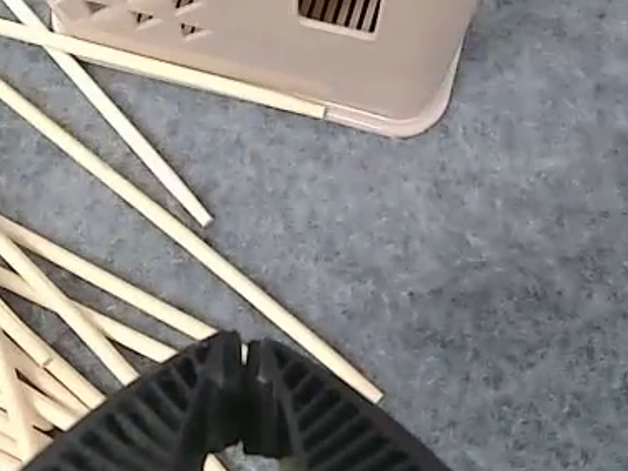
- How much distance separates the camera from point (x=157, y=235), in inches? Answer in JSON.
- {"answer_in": 9.8}
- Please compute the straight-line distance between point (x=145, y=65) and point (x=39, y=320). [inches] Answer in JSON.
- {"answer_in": 3.7}
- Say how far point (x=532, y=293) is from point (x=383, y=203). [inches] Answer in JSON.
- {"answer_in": 2.2}
